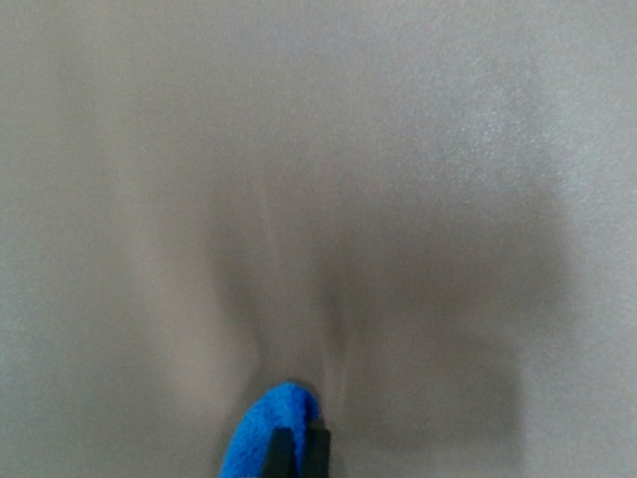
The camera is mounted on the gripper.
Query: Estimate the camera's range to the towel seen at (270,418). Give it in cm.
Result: 15 centimeters
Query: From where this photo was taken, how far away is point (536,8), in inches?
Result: 6 inches
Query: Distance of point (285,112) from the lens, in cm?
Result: 16 centimeters
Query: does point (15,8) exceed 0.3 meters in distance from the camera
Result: Nope
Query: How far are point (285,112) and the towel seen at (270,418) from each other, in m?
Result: 0.09 meters
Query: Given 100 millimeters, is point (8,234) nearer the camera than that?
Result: Nope
